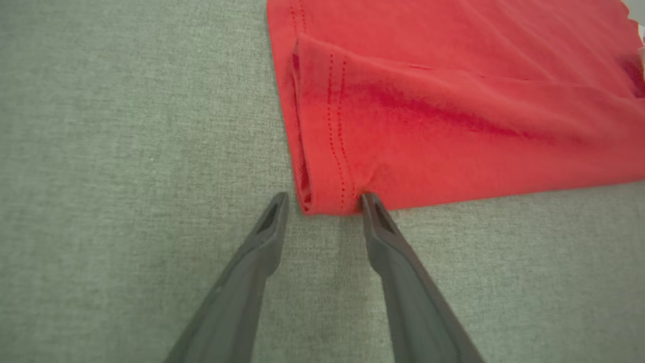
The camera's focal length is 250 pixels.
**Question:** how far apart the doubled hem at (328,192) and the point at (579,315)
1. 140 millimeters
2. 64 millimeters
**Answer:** 1

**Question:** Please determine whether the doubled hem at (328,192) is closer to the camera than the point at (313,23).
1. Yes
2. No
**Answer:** 1

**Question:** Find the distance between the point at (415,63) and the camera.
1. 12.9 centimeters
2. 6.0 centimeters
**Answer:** 1

